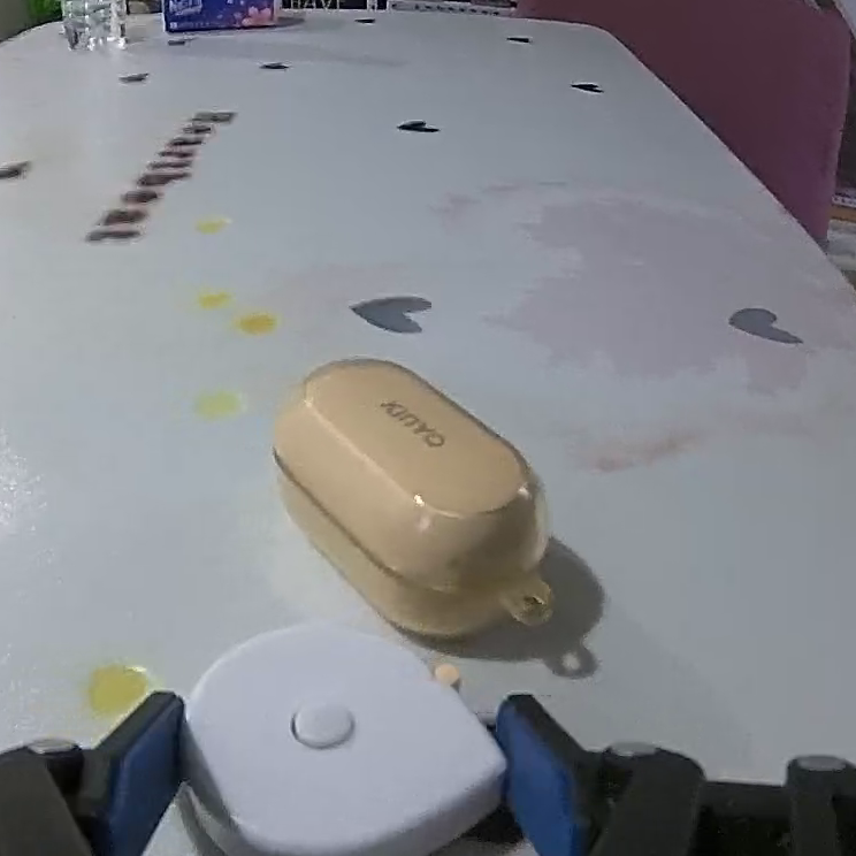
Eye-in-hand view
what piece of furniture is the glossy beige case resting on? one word table
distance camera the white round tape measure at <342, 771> 12.9 cm
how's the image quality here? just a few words a bit soft and grainy
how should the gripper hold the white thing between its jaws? keep a gentle, steady grip on its sides so it doesn't slip or get squashed.
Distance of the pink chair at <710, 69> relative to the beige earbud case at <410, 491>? 170.9 cm
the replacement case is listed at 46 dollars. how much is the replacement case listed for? it's listed at 46 dollars.
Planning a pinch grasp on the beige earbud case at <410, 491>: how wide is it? 4.8 cm
